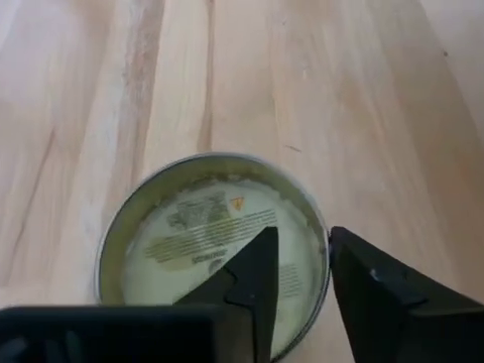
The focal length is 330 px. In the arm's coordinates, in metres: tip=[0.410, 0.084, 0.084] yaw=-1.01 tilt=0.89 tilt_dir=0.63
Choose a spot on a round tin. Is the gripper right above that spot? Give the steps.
Round tin: at (199, 210)
Spot straight below the gripper: (301, 250)
Offset right in the image: about -0.040 m
Offset up in the image: about 0.017 m
Image right, in the arm's axes = (cos(yaw), sin(yaw)) = (cos(-1.01), sin(-1.01)) = (0.532, -0.847)
Image up, in the arm's axes = (-sin(yaw), cos(yaw)) = (0.847, 0.532)
Move = offset right * image right + offset up * image up = -0.040 * (0.532, -0.847) + 0.017 * (0.847, 0.532) = (-0.007, 0.043) m
Goal = tip + move = (0.410, 0.084) + (-0.007, 0.043) = (0.403, 0.127) m
Distance to move = sqrt((-0.007)^2 + 0.043^2) = 0.044 m
Lined up (within 0.02 m)? 0.044 >= 0.02, so no
